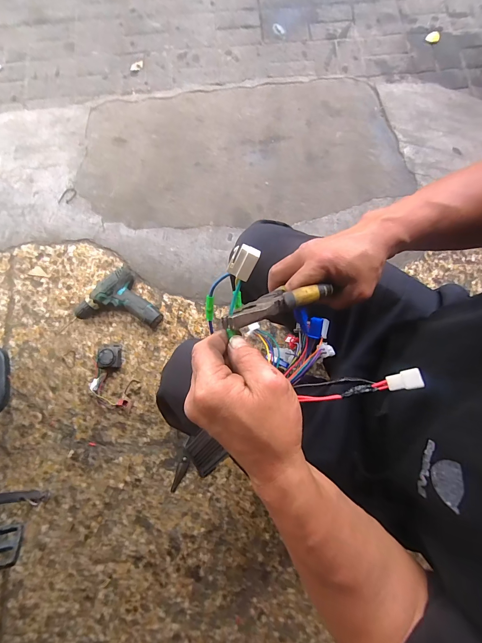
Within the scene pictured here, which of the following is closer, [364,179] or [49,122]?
[364,179]

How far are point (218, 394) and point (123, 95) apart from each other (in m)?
1.397

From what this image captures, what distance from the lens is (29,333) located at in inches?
34.01

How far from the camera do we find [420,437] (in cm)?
26.5

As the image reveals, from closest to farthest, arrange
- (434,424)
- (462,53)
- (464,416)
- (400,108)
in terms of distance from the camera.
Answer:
1. (464,416)
2. (434,424)
3. (400,108)
4. (462,53)

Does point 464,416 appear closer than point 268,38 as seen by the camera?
Yes

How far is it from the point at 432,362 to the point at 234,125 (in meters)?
1.094

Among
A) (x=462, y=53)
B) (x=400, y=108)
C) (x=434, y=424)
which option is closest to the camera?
(x=434, y=424)

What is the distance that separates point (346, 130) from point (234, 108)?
41.7 centimetres

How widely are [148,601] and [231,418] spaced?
0.804 m

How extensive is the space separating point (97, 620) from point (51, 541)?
0.205 metres

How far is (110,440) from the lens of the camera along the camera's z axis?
801 mm

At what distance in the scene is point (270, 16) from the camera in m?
1.194

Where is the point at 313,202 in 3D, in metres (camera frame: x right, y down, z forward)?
(0.228, -0.373, 0.930)

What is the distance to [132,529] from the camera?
760 millimetres

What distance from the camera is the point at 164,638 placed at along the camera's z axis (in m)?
0.706

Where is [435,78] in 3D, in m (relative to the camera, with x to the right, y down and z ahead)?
(0.755, -0.940, 1.132)

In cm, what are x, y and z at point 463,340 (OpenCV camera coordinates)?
(18.9, 1.6, 25.3)

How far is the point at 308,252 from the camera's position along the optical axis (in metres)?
0.312

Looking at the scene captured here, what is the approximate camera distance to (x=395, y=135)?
99.5 centimetres

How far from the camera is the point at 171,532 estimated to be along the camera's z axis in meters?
0.754

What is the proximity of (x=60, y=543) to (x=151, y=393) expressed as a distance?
1.334ft

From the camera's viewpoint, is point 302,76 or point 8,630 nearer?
point 8,630
